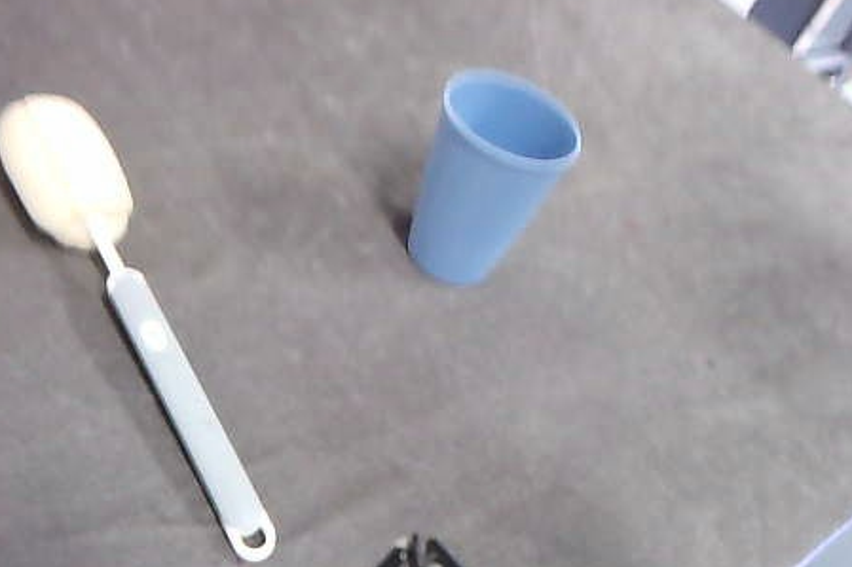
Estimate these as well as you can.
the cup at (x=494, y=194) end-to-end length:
12.0 centimeters
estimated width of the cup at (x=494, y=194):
6.9 centimeters
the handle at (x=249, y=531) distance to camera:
38.4 centimeters
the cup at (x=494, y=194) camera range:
46.2 centimeters
